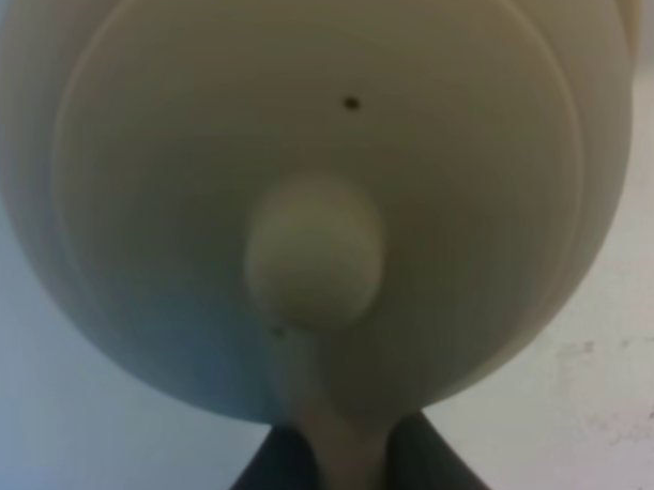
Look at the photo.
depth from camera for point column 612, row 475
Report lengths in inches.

The z-distance from the camera to point column 612, row 475 is 7.3 inches.

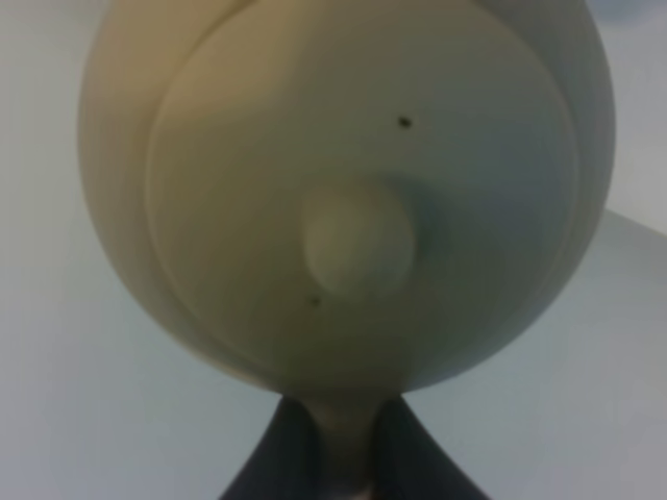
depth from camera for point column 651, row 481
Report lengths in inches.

The z-distance from the camera to point column 651, row 481 is 13.7 inches.

